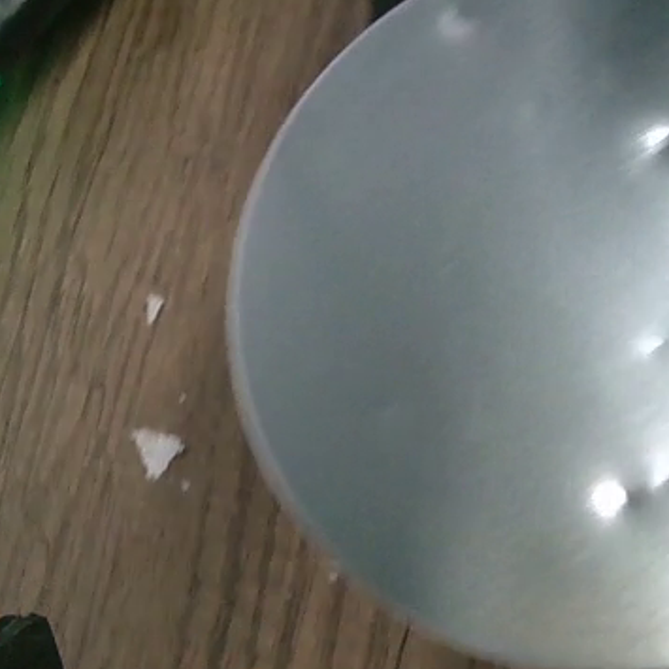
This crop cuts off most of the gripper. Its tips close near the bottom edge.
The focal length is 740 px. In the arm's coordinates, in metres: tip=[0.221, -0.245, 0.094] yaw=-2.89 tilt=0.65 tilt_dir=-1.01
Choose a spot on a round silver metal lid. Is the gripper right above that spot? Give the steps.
Round silver metal lid: at (609, 310)
Going straight down, the gripper lands at: (484, 595)
Gap right in the image: about 0.028 m
Gap up in the image: about 0.039 m
Image right, in the arm's axes = (cos(yaw), sin(yaw)) = (cos(-2.89), sin(-2.89)) = (-0.969, -0.249)
Image up, in the arm's axes = (-sin(yaw), cos(yaw)) = (0.249, -0.969)
Move = gap right * image right + gap up * image up = 0.028 * (-0.969, -0.249) + 0.039 * (0.249, -0.969) = (-0.017, -0.045) m
Target = tip + move = (0.221, -0.245) + (-0.017, -0.045) = (0.204, -0.290) m
Length of the move = sqrt((-0.017)^2 + (-0.045)^2) = 0.048 m
Lined up (within 0.02 m)? 0.048 >= 0.02, so no
